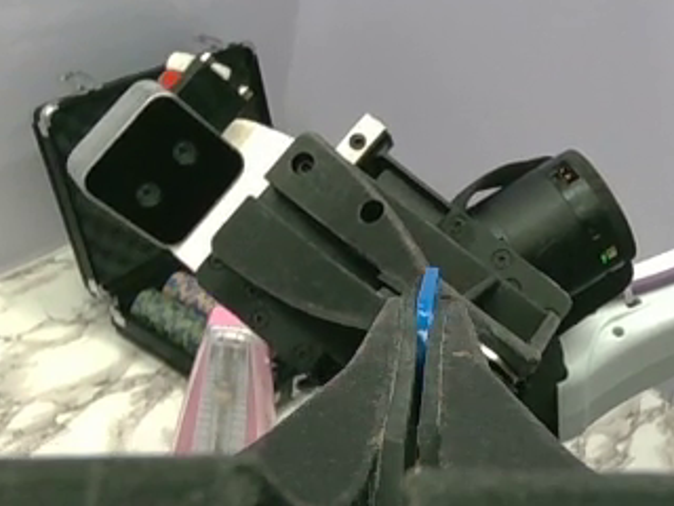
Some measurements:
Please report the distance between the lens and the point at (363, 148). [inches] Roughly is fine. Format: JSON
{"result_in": 11}
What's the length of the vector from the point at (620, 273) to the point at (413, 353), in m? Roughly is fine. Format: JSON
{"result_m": 0.26}
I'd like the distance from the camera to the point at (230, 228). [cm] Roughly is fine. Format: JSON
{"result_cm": 26}
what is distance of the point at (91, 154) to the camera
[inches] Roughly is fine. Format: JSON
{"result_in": 11}
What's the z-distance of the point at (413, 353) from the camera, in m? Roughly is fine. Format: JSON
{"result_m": 0.12}
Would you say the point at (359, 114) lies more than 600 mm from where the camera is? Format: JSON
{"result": true}
